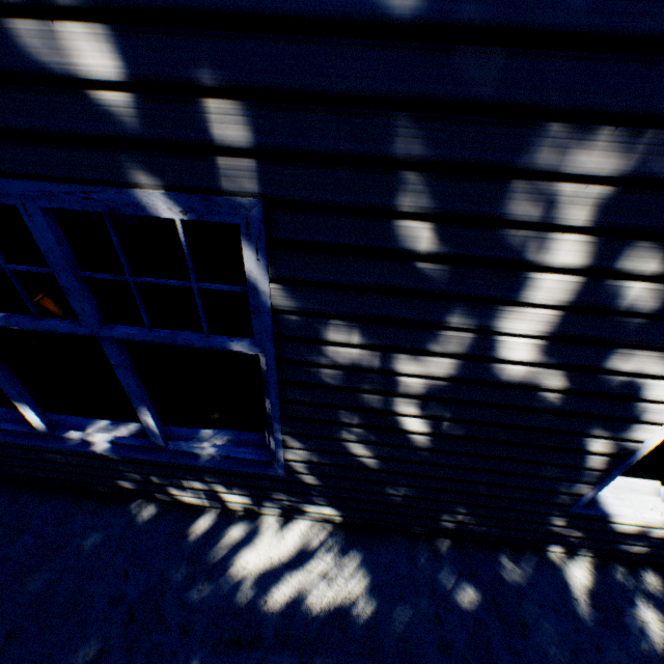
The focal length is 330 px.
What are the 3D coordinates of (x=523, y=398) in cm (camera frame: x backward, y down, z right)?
(-177, 36, 102)

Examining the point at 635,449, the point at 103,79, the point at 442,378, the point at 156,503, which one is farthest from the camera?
the point at 156,503

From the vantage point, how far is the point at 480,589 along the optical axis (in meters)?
2.71

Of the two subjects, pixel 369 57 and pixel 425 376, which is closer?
pixel 369 57

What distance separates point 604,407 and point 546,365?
48 centimetres

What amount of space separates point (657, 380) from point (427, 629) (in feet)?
7.75

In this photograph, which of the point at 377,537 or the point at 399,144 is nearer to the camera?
the point at 399,144

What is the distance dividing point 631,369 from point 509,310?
718 mm

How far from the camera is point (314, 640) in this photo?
243cm

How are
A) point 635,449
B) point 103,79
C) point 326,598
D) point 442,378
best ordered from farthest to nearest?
1. point 326,598
2. point 635,449
3. point 442,378
4. point 103,79

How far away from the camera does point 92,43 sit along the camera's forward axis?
3.29ft

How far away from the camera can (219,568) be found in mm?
2742

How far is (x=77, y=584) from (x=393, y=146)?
373 centimetres

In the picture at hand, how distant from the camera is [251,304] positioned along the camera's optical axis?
5.10 feet

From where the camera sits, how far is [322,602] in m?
2.60

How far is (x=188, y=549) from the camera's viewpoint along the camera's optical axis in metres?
2.83

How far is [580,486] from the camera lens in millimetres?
2244

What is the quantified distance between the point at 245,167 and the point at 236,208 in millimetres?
151

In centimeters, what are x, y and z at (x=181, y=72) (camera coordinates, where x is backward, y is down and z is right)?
(-103, -80, -47)

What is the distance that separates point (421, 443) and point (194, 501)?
2.22 m

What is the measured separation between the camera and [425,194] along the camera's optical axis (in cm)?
118

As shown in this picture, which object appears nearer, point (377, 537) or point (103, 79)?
point (103, 79)

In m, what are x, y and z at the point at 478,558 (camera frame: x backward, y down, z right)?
(-2.88, 1.97, 1.27)
